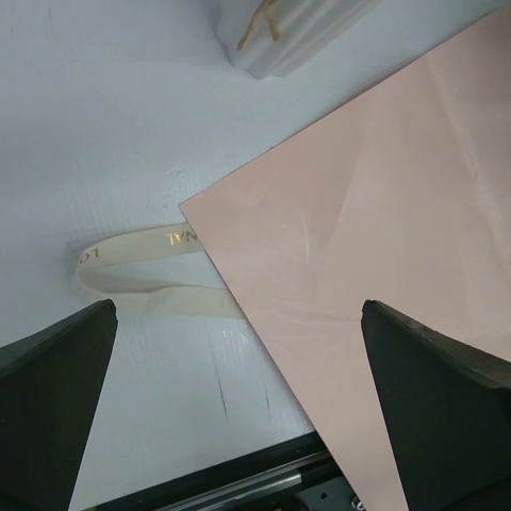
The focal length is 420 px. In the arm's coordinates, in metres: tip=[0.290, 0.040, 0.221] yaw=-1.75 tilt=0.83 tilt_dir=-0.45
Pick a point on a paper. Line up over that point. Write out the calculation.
Paper: at (392, 202)
Spot straight below the gripper: (169, 261)
Offset right in the picture ≈ 0.207 m
Offset up in the picture ≈ 0.050 m
Picture right, in the arm's axes = (cos(yaw), sin(yaw)) = (cos(-1.75), sin(-1.75)) = (-0.178, -0.984)
Picture up, in the arm's axes = (-sin(yaw), cos(yaw)) = (0.984, -0.178)
Move = offset right × picture right + offset up × picture up = 0.207 × (-0.178, -0.984) + 0.050 × (0.984, -0.178) = (0.012, -0.213) m
Target = tip + move = (0.290, 0.040) + (0.012, -0.213) = (0.302, -0.173) m
Length of the move = √(0.012² + (-0.213)²) = 0.213 m
Already lined up (within 0.02 m)? 0.213 ≥ 0.02, so no
